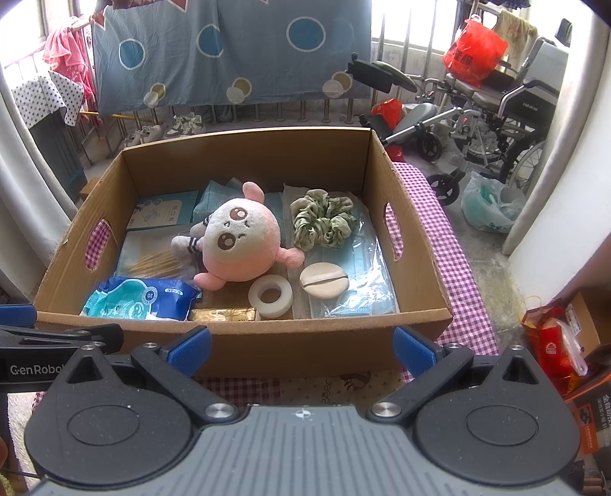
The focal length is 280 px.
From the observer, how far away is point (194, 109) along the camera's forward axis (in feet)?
5.042

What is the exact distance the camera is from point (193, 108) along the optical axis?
153.4cm

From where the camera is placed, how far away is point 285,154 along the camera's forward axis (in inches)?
14.72

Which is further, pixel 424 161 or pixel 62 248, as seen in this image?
pixel 424 161

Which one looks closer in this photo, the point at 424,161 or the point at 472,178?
the point at 472,178

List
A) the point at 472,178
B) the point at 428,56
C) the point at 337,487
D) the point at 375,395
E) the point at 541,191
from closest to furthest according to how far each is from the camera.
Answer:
1. the point at 337,487
2. the point at 375,395
3. the point at 541,191
4. the point at 472,178
5. the point at 428,56

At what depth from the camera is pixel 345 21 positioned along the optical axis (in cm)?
110.8

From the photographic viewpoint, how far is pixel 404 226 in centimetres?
27.7

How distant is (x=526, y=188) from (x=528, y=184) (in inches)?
0.85

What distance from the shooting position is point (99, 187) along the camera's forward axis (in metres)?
0.296

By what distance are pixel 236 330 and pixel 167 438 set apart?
136 millimetres

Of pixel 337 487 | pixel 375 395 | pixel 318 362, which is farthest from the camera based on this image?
pixel 375 395

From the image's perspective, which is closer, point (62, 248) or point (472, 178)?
point (62, 248)

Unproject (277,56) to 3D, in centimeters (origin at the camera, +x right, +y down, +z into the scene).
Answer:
(-14.6, -112.4, 128.5)

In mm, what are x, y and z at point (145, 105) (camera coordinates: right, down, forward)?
(-1024, -1004, 1449)

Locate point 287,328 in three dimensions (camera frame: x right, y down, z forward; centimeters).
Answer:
(-1.1, 4.3, 17.9)

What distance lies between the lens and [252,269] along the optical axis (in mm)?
302

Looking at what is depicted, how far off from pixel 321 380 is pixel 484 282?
2.964 feet

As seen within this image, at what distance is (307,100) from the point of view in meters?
1.559

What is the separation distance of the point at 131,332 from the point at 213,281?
13.4cm

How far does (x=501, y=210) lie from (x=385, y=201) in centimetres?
96.8

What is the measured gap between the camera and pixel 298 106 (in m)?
1.586

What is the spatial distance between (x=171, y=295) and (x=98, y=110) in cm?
201.2
